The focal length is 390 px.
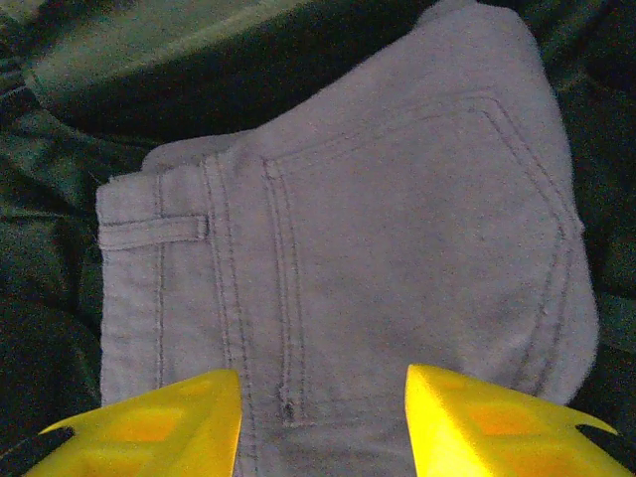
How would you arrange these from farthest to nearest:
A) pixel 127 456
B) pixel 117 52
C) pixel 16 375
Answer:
pixel 16 375 > pixel 117 52 > pixel 127 456

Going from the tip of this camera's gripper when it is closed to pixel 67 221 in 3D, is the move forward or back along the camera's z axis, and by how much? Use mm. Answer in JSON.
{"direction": "forward", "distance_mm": 132}

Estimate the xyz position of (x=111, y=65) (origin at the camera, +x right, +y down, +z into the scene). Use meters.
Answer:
(-0.096, -0.081, 0.178)

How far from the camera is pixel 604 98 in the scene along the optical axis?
0.15 m

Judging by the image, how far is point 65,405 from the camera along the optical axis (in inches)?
8.71

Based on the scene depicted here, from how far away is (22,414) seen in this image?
20.7 cm

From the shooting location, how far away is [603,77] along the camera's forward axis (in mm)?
154

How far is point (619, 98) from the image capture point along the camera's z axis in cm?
15.1

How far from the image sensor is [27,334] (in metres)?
0.22

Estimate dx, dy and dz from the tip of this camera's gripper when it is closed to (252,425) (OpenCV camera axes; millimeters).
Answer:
(-28, 40, 63)

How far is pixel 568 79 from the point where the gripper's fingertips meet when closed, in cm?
15.9

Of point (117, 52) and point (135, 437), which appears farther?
point (117, 52)

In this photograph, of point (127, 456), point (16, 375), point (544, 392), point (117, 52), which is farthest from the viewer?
point (16, 375)

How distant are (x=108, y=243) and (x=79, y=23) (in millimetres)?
100

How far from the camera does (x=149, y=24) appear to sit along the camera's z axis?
0.541ft

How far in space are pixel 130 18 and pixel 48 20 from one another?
0.04 metres

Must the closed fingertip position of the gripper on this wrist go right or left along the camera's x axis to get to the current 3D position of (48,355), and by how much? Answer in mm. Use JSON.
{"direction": "left", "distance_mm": 157}

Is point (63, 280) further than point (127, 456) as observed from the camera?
Yes

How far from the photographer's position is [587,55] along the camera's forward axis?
0.512 feet

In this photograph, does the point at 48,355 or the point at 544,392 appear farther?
the point at 48,355

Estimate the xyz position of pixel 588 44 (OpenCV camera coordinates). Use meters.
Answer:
(0.109, -0.079, 0.155)

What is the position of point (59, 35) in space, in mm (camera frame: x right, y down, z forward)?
(-119, -93, 176)

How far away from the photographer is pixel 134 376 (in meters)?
0.17

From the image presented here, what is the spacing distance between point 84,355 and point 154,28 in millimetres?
182

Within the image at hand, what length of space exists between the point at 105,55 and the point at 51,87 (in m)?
0.04

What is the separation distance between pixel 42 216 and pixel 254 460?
0.593 feet
